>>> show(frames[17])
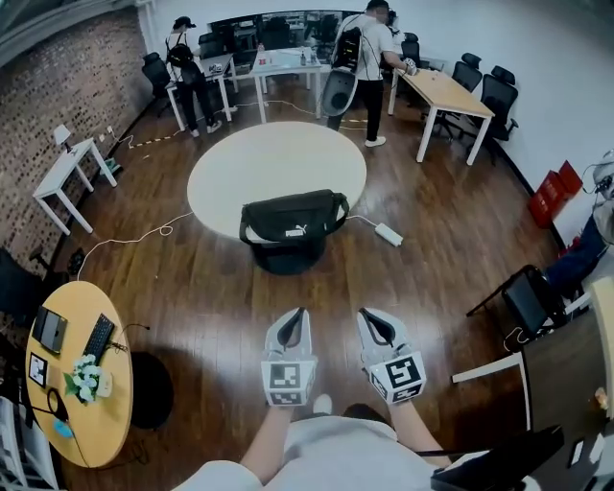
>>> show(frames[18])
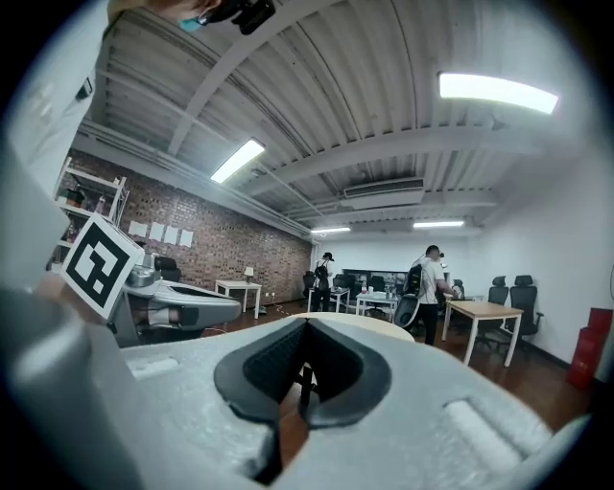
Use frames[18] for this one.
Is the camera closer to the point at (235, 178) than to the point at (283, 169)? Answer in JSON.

{"value": false}

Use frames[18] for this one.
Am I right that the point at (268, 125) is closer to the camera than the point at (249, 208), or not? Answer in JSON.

{"value": true}

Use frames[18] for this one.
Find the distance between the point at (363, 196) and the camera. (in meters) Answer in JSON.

{"value_m": 2.58}

